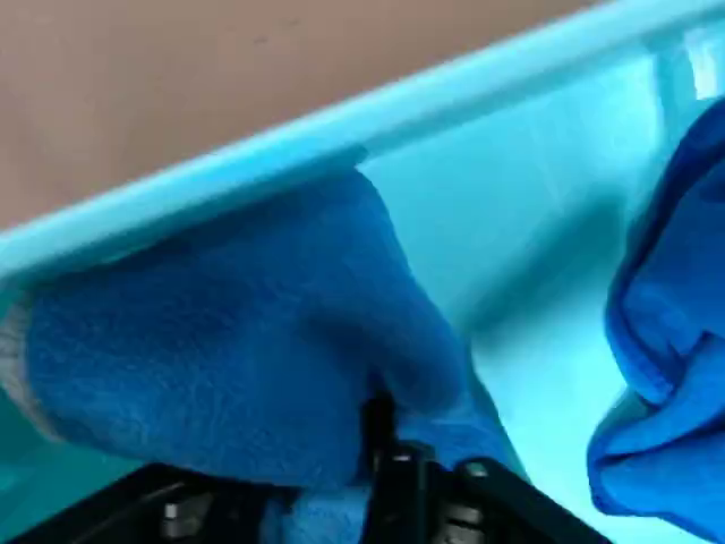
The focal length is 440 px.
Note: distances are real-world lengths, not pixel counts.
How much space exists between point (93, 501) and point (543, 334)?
0.14 m

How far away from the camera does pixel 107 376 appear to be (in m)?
0.09

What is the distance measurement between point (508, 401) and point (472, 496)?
81 mm

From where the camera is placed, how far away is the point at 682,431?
150mm

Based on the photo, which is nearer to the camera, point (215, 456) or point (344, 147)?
point (215, 456)

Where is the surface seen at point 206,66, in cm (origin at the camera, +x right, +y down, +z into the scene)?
(-4.8, -6.4, 13.3)

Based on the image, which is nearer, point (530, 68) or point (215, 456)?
point (215, 456)

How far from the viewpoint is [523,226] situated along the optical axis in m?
0.15

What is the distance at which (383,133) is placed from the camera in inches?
5.58

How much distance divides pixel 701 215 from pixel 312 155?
0.395ft

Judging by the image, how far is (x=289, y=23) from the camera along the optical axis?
13.1 cm

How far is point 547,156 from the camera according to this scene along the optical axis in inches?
5.70

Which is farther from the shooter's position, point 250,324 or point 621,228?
point 621,228

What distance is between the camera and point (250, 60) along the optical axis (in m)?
0.13

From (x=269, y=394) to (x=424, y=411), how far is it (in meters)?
0.06

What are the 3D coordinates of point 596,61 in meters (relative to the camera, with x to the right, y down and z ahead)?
(0.074, -0.069, 0.138)

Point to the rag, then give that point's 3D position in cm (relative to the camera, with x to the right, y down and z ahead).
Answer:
(227, 362), at (-3.2, 1.9, 10.2)

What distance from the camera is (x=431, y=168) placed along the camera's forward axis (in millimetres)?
145
